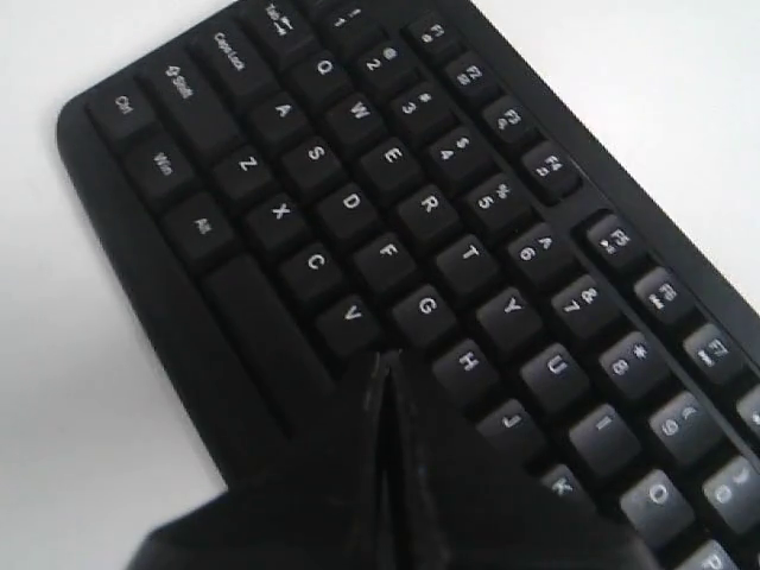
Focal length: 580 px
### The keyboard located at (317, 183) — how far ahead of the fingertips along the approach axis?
7.1 centimeters or so.

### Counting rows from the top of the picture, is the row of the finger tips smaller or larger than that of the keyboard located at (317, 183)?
The row number is larger for the finger tips.

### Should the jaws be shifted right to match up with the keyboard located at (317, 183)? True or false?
False.

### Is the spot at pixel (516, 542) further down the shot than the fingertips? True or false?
True.

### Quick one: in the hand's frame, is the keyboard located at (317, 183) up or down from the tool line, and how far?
Move the gripper 3.4 centimeters up.

